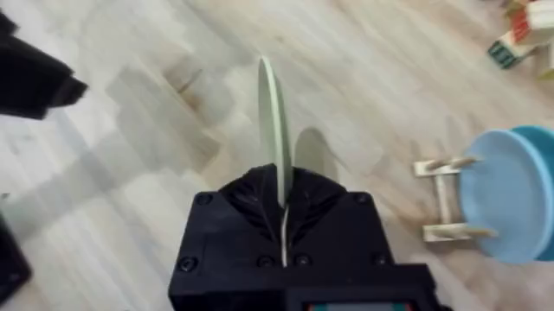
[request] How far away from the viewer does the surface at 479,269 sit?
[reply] Around 32.6 cm.
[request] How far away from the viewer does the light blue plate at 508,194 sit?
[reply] Around 26.9 cm.
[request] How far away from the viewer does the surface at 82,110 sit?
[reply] Around 44.1 cm.
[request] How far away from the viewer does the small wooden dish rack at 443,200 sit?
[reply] Around 33.4 cm.
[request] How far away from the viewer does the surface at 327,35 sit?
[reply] Around 40.4 cm.
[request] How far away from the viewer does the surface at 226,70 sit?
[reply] Around 41.8 cm.
